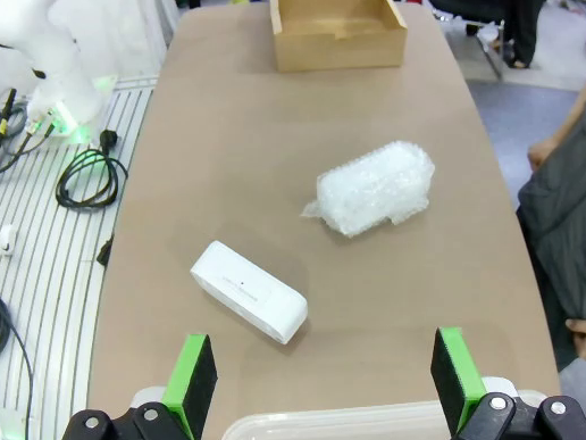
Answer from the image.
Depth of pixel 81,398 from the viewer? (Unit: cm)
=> Depth: 56.6 cm.
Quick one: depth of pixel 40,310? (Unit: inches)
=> Estimated at 25.5 in.
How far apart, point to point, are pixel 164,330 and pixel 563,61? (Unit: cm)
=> I'd say 302.5 cm.
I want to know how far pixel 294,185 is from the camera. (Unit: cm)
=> Around 60.5 cm.
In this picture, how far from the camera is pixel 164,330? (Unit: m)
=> It's about 0.493 m away.
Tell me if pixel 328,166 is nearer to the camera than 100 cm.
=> Yes.
